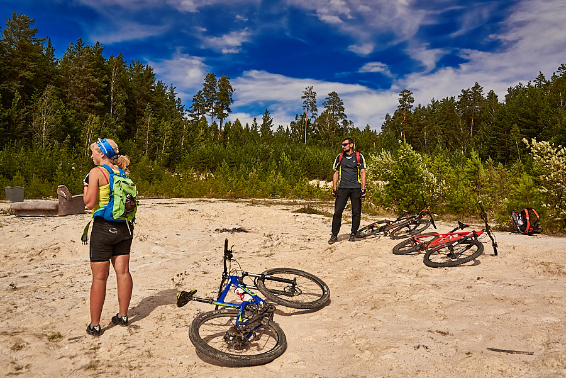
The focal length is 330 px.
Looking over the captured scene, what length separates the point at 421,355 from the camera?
9.59 ft

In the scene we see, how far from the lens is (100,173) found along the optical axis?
3.79 meters

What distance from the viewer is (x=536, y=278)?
478 cm

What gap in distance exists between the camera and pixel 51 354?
338 centimetres

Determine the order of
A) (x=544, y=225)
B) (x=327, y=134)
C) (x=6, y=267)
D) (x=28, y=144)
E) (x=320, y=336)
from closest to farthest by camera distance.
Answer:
1. (x=320, y=336)
2. (x=6, y=267)
3. (x=544, y=225)
4. (x=28, y=144)
5. (x=327, y=134)

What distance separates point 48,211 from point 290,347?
1184cm

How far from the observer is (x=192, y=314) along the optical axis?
4582 millimetres

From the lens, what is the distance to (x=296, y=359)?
3.19 m

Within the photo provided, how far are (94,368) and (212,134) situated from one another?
2298 inches

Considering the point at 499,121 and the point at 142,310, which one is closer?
the point at 142,310

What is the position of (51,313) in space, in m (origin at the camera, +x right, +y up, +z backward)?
(-3.16, -1.70, -4.48)

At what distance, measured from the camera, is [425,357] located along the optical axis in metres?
2.88

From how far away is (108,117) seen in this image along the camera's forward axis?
44.4 m

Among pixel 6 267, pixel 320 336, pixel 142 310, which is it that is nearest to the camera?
pixel 320 336

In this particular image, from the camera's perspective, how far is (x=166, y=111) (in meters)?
58.8

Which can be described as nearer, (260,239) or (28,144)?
(260,239)

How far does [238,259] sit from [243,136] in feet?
165

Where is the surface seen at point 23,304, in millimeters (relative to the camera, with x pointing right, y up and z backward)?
(-3771, -1673, -4777)

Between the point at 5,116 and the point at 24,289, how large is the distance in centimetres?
3738

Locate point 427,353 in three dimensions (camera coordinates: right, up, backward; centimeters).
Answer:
(130, -147, -295)

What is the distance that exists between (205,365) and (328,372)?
1.20 meters

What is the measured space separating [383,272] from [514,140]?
4757 cm

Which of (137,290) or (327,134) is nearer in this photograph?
(137,290)
